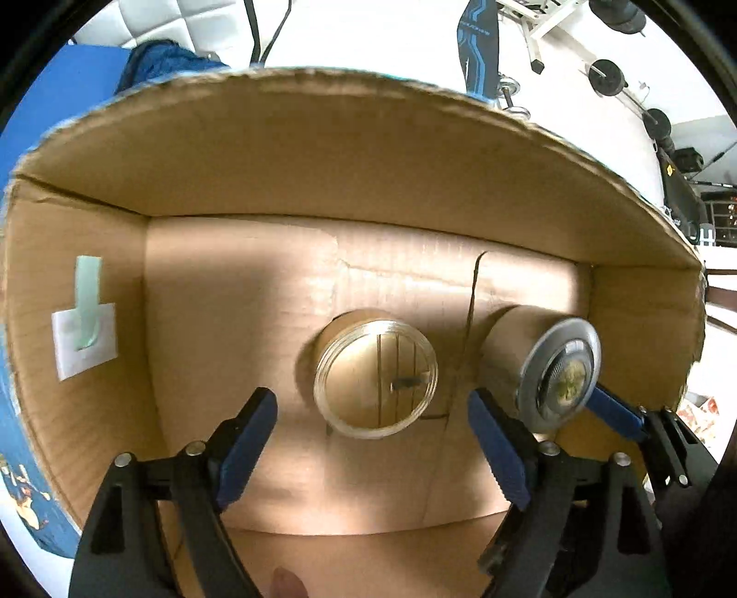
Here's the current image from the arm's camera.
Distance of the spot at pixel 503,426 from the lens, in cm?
Its depth is about 8.3 cm.

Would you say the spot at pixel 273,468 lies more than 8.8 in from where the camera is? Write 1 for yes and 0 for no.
0

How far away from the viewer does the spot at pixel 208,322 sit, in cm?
14.0 cm from the camera.

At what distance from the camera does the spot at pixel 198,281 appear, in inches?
5.3 in from the camera.

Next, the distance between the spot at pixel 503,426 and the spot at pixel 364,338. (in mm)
Roughly 71 mm.

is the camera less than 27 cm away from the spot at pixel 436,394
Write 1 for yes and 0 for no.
1

